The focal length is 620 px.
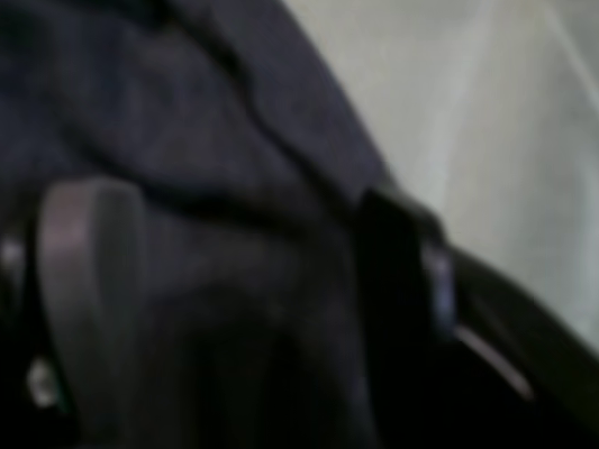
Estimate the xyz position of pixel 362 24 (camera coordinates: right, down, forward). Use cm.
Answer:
(1.5, -4.9, 16.0)

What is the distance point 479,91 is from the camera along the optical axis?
154 millimetres

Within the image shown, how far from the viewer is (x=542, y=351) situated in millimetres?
75

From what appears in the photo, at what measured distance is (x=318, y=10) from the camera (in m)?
0.16

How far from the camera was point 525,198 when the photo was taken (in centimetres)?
14.6

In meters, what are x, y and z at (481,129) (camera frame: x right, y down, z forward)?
(0.042, -0.022, 0.151)

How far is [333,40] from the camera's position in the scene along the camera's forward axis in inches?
6.28

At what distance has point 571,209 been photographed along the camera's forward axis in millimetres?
145

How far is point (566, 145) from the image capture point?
0.15 meters

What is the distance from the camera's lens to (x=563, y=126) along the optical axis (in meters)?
0.15

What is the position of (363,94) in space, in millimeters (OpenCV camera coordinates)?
(15, -31, 155)

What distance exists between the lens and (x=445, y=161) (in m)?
0.15

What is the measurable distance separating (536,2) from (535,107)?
28 millimetres
